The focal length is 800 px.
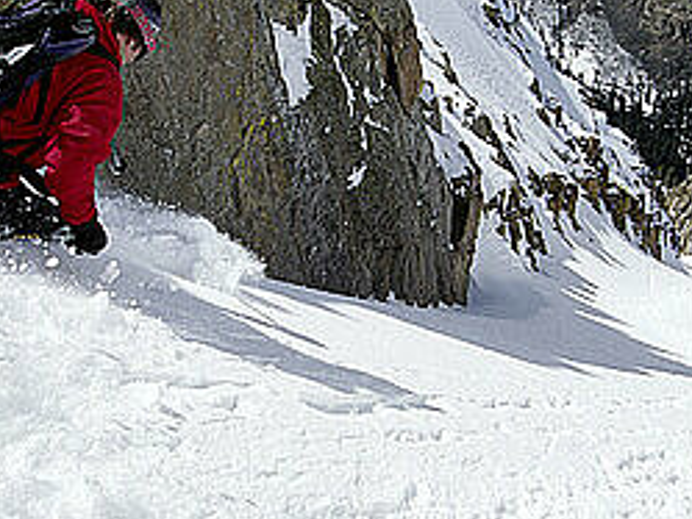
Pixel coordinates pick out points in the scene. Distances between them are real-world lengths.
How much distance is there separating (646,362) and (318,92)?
264 inches

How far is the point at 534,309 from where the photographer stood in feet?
65.1

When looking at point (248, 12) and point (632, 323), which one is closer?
point (248, 12)

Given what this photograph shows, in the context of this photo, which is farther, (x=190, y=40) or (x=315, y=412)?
(x=190, y=40)

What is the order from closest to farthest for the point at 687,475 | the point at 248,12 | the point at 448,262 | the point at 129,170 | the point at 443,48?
1. the point at 687,475
2. the point at 129,170
3. the point at 248,12
4. the point at 448,262
5. the point at 443,48

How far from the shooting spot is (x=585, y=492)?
4118mm

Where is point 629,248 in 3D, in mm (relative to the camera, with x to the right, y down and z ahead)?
(15771, -584, 44348)

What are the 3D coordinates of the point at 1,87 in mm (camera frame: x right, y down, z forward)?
(-2267, -1130, 5354)

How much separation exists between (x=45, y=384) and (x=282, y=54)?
30.5 ft

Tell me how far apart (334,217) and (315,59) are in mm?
2573

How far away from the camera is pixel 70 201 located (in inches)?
215

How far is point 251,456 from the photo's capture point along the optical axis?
11.2ft

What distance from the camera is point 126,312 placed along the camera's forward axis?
192 inches

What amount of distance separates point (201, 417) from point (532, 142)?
1660 inches

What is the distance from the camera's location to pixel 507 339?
1099cm

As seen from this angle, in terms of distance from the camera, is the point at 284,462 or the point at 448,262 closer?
the point at 284,462

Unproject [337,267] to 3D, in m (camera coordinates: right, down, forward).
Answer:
(-0.13, 0.14, 12.81)

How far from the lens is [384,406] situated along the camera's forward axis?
15.4 feet

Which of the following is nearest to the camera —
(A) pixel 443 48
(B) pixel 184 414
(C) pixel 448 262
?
(B) pixel 184 414

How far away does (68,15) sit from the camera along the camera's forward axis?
526 centimetres

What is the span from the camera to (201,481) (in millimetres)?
3081

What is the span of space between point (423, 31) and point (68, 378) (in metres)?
47.4

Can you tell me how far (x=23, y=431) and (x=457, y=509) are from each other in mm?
1820
